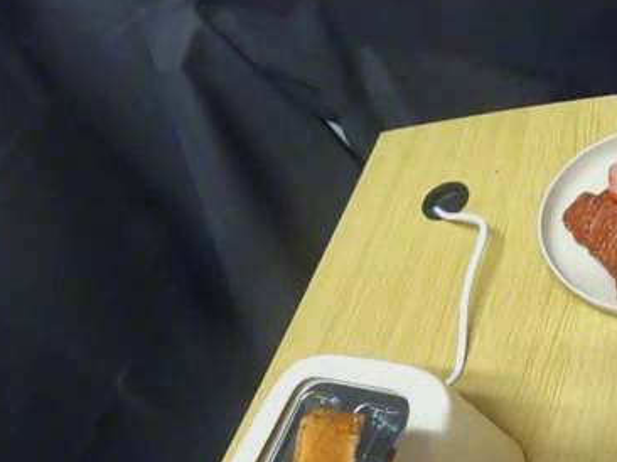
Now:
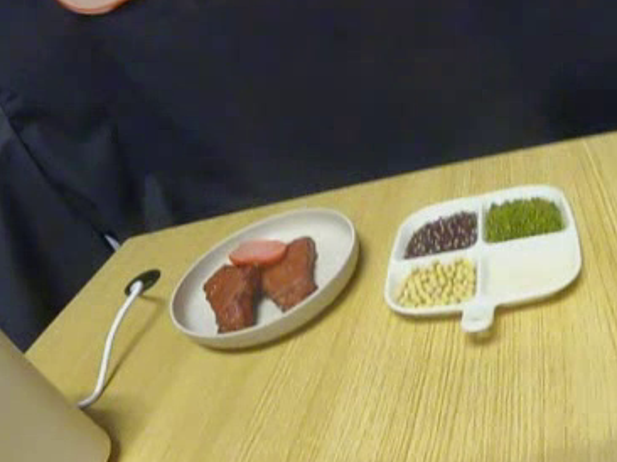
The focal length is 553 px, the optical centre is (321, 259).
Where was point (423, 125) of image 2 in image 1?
out of view
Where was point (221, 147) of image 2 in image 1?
[491, 27]
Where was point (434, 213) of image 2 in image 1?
out of view
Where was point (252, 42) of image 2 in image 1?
out of view
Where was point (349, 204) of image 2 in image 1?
out of view
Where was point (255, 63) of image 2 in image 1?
out of view
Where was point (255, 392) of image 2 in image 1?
out of view
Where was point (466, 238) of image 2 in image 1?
out of view
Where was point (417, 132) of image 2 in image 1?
out of view
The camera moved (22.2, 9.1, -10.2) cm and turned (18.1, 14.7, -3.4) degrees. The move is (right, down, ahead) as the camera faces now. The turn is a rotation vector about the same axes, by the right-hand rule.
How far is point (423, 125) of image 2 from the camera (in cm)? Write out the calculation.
Match in image 1: out of view, so can't triangulate
Depth ~ 71.0 cm
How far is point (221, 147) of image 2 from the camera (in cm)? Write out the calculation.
Match in image 1: (491, 27)
Lens distortion: too large to triangulate
Depth ~ 88.8 cm
